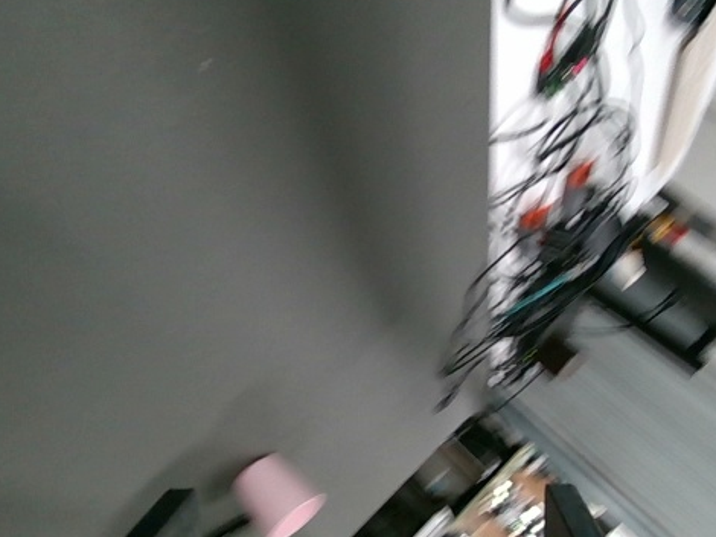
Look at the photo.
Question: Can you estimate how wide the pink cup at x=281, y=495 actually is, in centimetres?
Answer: It's about 10.1 centimetres across.

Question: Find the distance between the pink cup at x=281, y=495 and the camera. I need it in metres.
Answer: Depth: 0.703 metres.

